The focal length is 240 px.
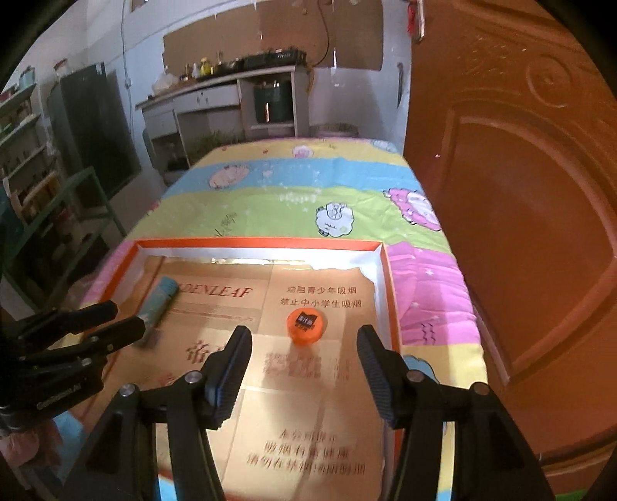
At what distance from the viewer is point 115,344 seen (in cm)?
11.7

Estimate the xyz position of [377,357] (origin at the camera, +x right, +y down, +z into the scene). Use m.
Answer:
(0.029, 0.036, 0.088)

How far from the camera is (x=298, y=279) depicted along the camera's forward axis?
0.233 meters

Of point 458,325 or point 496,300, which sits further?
point 496,300

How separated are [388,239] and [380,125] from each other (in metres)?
1.694

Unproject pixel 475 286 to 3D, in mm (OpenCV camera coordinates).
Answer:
(378, 39, 429)

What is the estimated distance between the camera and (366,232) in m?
0.278

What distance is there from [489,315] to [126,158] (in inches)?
121.74

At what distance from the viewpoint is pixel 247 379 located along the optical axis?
16.6 centimetres

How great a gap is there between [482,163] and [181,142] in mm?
1813

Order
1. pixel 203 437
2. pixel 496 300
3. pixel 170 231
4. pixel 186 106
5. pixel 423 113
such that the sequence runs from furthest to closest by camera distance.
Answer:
pixel 186 106
pixel 423 113
pixel 496 300
pixel 170 231
pixel 203 437

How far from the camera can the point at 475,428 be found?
1.79 inches

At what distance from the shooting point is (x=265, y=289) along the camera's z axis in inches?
8.94

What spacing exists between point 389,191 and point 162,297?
345 mm

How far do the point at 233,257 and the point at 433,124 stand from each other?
21.68 inches

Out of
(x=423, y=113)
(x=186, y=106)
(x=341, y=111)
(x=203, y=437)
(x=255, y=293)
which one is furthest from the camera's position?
(x=341, y=111)

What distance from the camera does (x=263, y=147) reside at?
52.3 centimetres

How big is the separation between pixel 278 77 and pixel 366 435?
1621 millimetres

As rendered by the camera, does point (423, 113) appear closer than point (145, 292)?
No

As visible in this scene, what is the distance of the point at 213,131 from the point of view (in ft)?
4.949

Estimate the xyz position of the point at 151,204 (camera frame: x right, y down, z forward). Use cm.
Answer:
(-119.3, -50.1, 148.9)

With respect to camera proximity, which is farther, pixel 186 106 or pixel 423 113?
pixel 186 106

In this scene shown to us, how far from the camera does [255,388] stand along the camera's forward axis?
161 millimetres
